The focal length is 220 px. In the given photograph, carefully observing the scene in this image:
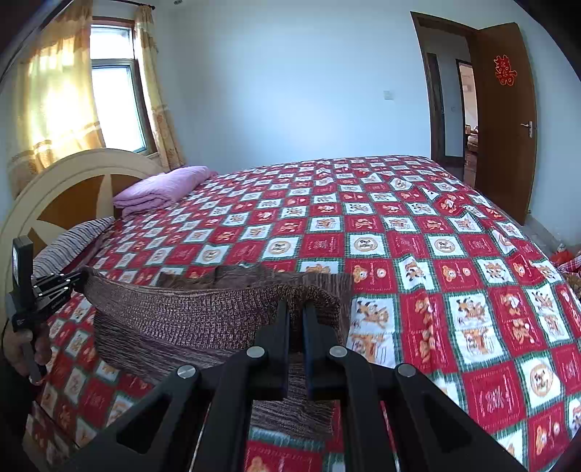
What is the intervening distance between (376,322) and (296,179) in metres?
0.82

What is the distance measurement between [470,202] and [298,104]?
178.8cm

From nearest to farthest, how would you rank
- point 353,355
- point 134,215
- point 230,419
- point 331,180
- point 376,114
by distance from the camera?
point 230,419 < point 353,355 < point 331,180 < point 134,215 < point 376,114

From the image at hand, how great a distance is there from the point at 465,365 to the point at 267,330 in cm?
28.5

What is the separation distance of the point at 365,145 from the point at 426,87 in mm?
936

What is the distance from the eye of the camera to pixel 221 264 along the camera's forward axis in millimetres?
518

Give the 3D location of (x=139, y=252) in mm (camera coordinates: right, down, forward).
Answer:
(-528, 10, 644)

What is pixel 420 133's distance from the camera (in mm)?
1717

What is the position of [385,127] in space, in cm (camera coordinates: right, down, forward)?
(88.7, -116.8, 176.1)

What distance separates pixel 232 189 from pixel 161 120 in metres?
1.17

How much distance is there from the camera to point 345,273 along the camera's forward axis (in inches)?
14.66

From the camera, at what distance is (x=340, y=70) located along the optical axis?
1.52 meters

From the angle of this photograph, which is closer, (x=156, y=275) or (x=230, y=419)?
(x=230, y=419)

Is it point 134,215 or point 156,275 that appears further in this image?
point 134,215

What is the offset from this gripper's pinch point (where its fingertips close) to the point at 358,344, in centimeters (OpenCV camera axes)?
(8.9, 9.2, 14.6)

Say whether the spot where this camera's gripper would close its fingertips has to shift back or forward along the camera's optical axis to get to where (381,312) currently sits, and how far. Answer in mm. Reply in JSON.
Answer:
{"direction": "forward", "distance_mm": 186}

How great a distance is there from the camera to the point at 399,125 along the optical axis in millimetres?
1721

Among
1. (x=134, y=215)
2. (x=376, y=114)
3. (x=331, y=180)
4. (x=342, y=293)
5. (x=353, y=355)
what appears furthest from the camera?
(x=376, y=114)

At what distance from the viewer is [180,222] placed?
79.7cm

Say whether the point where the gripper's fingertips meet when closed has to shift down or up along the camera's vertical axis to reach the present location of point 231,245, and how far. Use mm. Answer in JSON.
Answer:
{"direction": "up", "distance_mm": 48}

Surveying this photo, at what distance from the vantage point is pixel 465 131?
8.816 ft

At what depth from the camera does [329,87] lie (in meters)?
1.63

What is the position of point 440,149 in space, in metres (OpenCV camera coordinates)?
(2.541, -1.733, 2.926)

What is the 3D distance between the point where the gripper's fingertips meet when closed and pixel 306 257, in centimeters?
33.4

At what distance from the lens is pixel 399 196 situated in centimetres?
64.8

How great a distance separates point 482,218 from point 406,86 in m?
1.88
